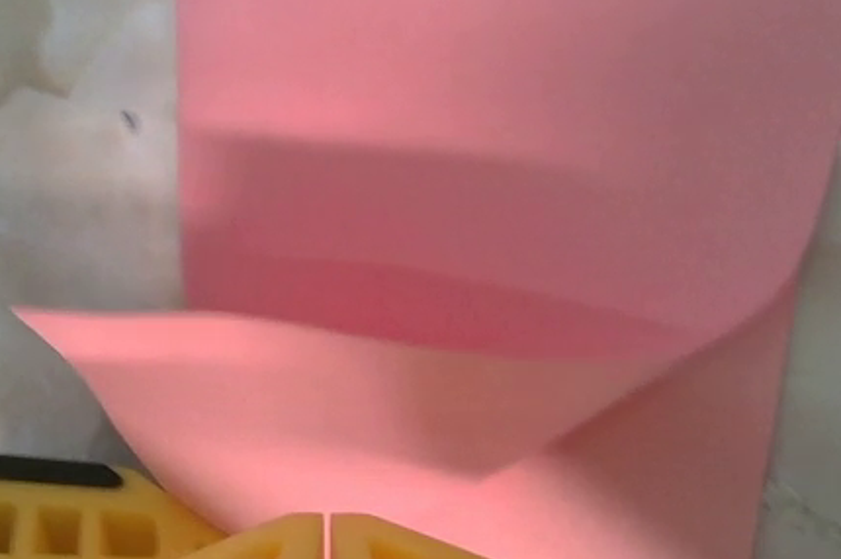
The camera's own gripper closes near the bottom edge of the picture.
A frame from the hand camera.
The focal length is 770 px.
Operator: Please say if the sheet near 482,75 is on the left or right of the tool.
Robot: right
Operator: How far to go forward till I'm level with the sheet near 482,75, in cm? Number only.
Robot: 3.4
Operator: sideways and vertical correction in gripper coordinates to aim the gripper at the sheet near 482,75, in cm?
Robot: right by 2.0, up by 5.0
